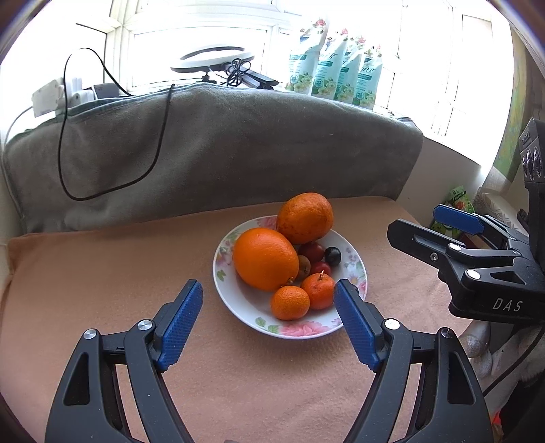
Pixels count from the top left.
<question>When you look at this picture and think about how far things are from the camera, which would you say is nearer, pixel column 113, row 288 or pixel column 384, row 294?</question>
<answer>pixel column 113, row 288</answer>
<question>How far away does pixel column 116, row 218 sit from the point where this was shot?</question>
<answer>24.7cm</answer>
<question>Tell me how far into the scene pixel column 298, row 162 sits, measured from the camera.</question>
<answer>30.6cm</answer>
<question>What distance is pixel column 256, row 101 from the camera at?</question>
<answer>23.0cm</answer>
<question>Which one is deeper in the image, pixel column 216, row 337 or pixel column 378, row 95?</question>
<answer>pixel column 378, row 95</answer>
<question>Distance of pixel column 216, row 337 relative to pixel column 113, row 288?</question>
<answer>14.6cm</answer>
